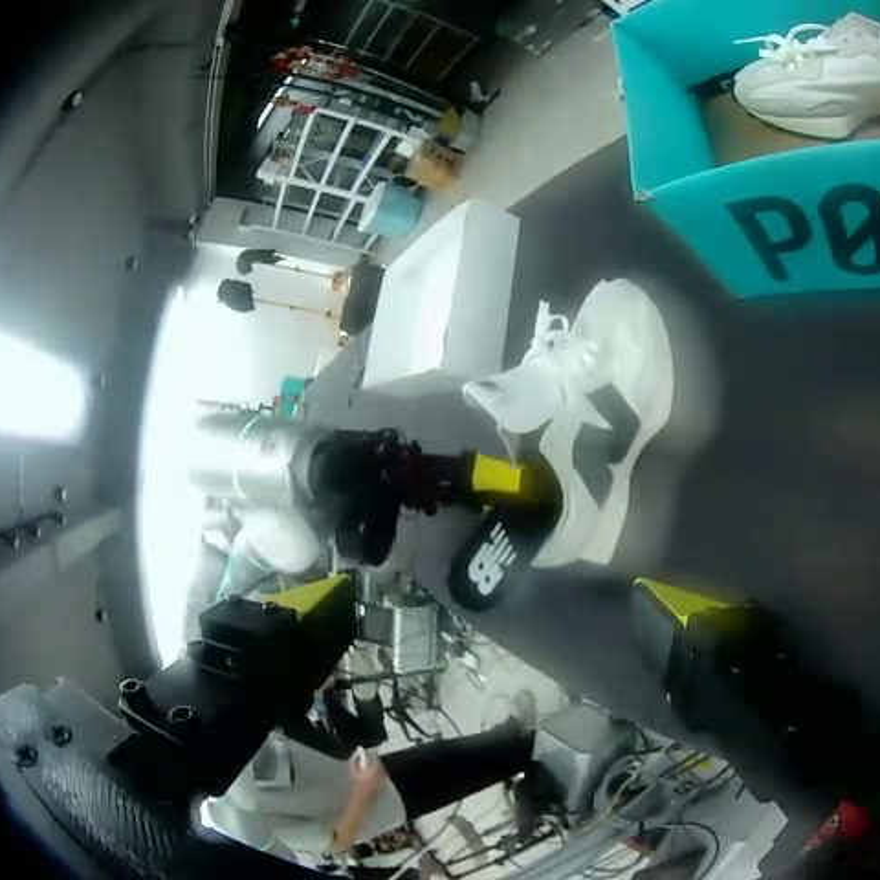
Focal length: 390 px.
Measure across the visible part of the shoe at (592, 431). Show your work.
Actual size ~ 21.0 cm
Endpoints: (542, 307), (626, 512)
Apparent size = sqrt((626 - 542)**2 + (512 - 307)**2) = 222 px
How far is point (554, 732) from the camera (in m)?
0.924
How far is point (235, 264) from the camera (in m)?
3.568
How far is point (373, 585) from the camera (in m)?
2.322
